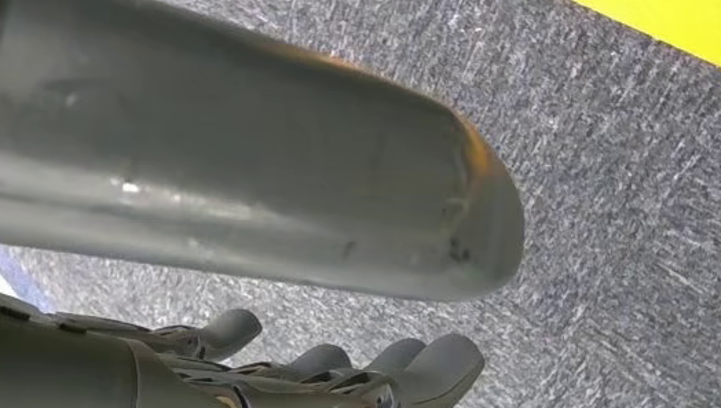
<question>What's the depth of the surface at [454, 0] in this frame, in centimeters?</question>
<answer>49.3 cm.</answer>
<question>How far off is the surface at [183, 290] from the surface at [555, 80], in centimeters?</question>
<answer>53.7 cm.</answer>
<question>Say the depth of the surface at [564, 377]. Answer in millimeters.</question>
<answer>531 mm.</answer>
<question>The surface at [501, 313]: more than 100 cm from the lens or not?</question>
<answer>Nope.</answer>
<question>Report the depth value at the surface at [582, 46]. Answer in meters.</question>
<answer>0.450 m.</answer>
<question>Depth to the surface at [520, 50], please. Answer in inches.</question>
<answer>18.7 in.</answer>
